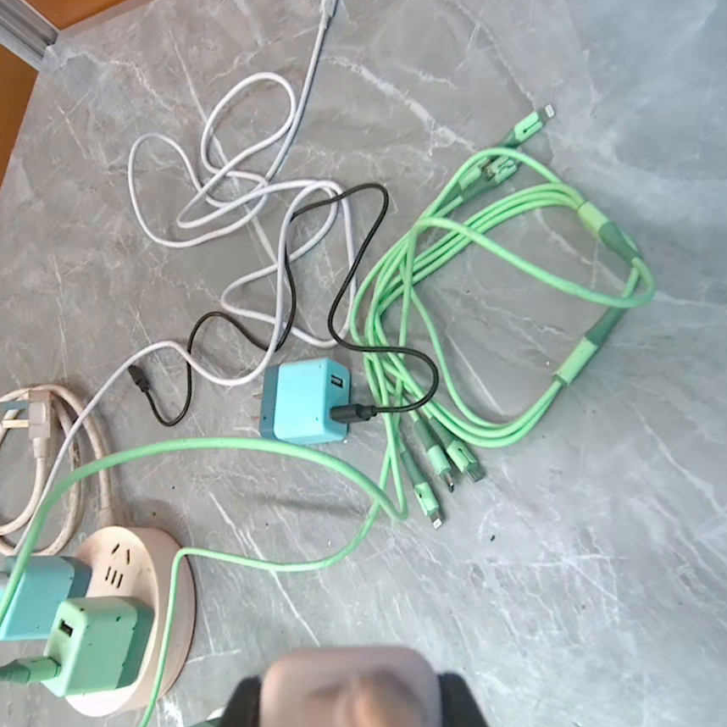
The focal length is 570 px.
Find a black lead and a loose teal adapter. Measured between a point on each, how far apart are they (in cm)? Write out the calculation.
Black lead: pixel (385, 209), depth ≈ 32.7 cm
Loose teal adapter: pixel (308, 403), depth ≈ 30.5 cm
Gap in the image plane ≈ 11.1 cm
Depth gap = 32.7 - 30.5 = 2.2 cm
Distance = √(gap in the image plane² + depth gap²) = √(11.1² + 2.2²) = 11.3 cm
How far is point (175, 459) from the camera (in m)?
0.387
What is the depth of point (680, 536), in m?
0.226
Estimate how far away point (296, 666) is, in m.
0.082
